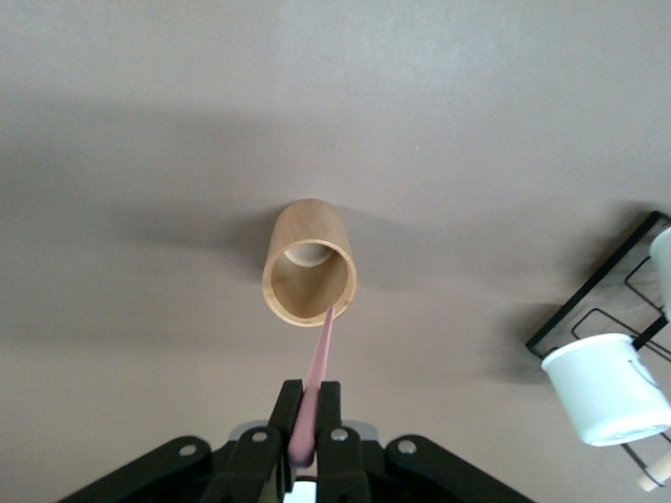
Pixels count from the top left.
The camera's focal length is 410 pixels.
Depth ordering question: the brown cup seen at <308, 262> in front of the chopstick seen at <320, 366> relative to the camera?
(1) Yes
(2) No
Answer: 2
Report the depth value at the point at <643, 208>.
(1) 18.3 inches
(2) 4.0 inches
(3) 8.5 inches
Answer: 1
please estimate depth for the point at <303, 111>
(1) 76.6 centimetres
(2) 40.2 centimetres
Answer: 2
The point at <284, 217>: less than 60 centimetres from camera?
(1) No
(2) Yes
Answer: 2
